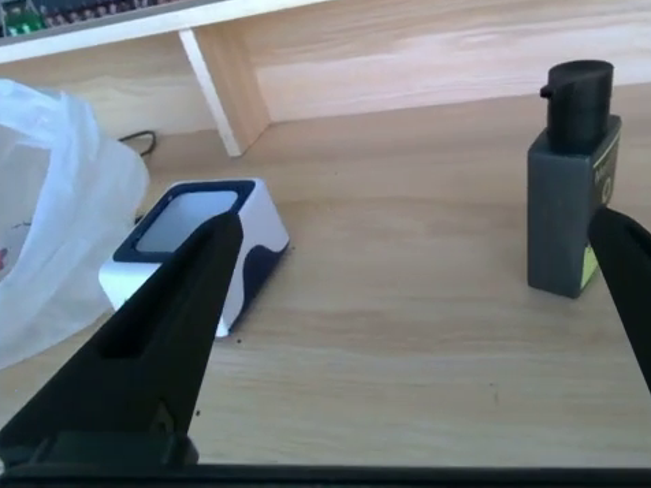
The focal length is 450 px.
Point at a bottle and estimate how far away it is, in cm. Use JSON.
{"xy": [572, 181], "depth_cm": 23.1}
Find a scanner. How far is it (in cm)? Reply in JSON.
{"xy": [196, 256], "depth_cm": 9.9}
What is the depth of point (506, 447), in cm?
18.7
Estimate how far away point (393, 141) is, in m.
0.504
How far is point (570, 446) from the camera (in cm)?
18.3
